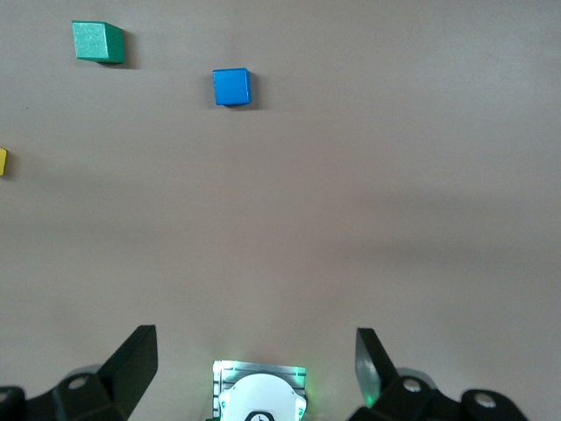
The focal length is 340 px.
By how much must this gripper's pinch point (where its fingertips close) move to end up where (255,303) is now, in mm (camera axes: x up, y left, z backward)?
(-121, 43, -504)

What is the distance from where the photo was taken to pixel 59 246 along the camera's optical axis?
63.9 cm

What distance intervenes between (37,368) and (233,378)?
0.429 meters

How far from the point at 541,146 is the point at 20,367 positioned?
3.643 feet

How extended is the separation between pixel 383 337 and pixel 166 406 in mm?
505

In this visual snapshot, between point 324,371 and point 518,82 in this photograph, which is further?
point 324,371

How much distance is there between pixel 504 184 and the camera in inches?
22.86

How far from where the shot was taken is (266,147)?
573 millimetres

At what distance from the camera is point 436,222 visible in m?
0.606

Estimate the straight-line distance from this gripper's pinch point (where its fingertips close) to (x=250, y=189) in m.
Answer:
0.446

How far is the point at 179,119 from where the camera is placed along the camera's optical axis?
1.842 ft

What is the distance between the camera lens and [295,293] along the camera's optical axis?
2.158 ft

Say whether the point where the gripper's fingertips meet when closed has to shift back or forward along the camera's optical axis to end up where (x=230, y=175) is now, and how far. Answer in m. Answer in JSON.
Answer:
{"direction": "forward", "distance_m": 0.425}

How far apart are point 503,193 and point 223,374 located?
65.5 cm

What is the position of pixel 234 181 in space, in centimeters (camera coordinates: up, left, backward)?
(5.2, 8.4, -59.2)

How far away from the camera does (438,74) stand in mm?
530

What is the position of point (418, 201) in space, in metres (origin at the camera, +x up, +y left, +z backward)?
(0.019, -0.239, -0.595)

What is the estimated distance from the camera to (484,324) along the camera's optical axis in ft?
2.198

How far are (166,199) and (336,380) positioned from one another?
0.514 m

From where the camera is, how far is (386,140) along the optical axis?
564 mm

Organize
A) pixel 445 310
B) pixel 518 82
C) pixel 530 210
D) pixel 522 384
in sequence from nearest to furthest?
1. pixel 518 82
2. pixel 530 210
3. pixel 445 310
4. pixel 522 384

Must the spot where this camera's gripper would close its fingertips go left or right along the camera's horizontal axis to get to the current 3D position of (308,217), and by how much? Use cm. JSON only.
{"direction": "right", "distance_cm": 5.6}

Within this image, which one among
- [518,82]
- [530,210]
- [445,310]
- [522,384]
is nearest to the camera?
[518,82]

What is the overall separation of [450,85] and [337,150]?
202 mm

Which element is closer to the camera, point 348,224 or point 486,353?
point 348,224

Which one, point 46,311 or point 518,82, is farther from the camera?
point 46,311

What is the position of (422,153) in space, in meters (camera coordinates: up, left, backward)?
(0.099, -0.234, -0.568)
